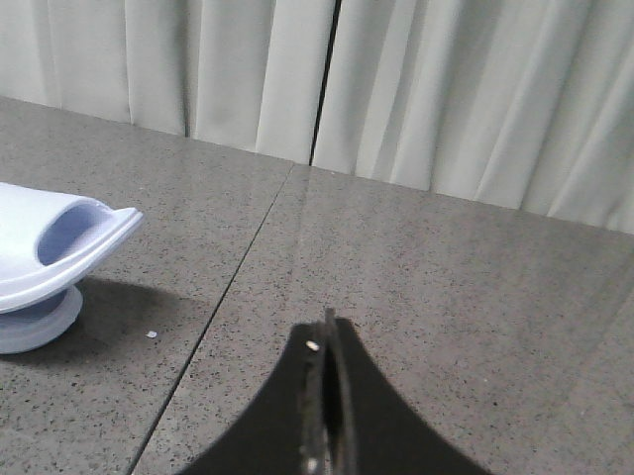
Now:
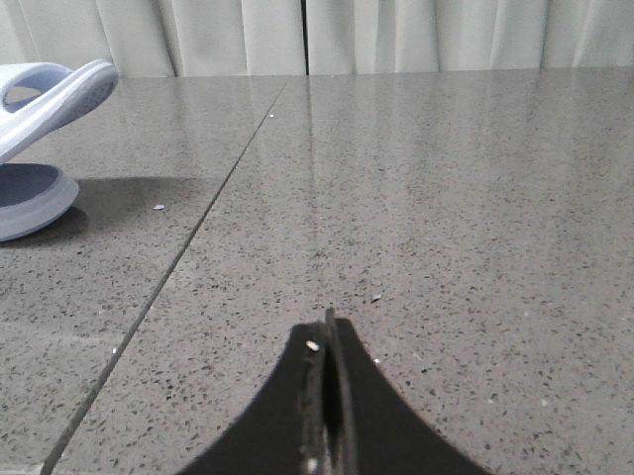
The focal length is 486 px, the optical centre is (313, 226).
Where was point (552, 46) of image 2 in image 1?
[534, 191]
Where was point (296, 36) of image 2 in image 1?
[307, 131]
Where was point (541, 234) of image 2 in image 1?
[478, 446]
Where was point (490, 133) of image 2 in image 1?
[460, 294]
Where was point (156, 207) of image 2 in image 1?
[149, 334]
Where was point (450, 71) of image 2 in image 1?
[439, 194]
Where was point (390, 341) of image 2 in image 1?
out of view
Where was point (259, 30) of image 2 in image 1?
[274, 117]
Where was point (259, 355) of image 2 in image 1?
out of view
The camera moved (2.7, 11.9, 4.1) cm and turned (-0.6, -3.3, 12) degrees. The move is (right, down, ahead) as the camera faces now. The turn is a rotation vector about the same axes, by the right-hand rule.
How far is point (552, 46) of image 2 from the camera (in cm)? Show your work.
In image 1: (534, 191)
Lens distortion: small
Corrected for the turn = (534, 191) rotated by (0.6, 3.3, -12) degrees = (556, 135)
Disparity in y = 135 − 46 = 89 px
Pixels from centre = 135 − 226 = -91 px
Depth = (focal length × move down − pixels from centre × move ahead) / disparity = (486 × 11.9 − (-91) × 4.1) / 89 = (5783.4 − (-373.1)) / 89 = 6156.5 / 89 = 69.2 cm
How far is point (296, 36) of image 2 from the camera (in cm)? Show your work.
In image 1: (307, 131)
Lens distortion: small
Corrected for the turn = (307, 131) rotated by (0.6, 3.3, -12) degrees = (315, 126)
Disparity in y = 126 − 36 = 90 px
Pixels from centre = 126 − 226 = -100 px
Depth = (focal length × move down − pixels from centre × move ahead) / disparity = (486 × 11.9 − (-100) × 4.1) / 90 = (5783.4 − (-410)) / 90 = 6193.4 / 90 = 68.8 cm
